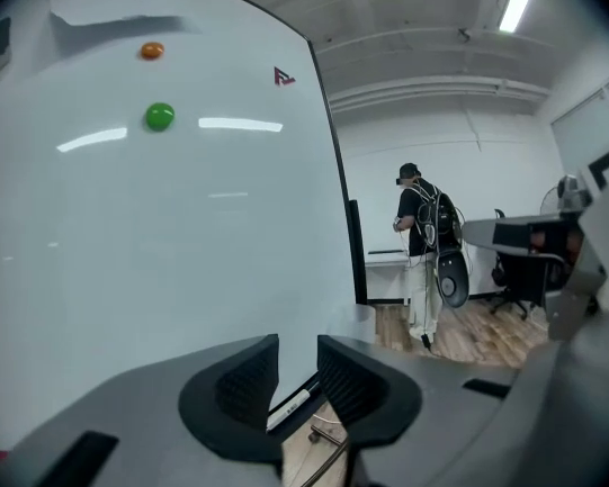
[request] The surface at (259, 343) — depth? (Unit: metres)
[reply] It's roughly 0.091 m from the lens.
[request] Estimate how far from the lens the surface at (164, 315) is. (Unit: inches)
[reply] It's about 4.7 in away.
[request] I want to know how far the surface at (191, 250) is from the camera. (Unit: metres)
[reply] The camera is 0.146 m from the surface at (191, 250).
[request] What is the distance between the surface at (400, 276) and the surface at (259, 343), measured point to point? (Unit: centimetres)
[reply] Roughly 258.2 cm.
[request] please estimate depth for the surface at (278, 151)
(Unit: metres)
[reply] Depth: 0.241 m.
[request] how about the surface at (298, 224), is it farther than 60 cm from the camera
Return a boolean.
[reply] False
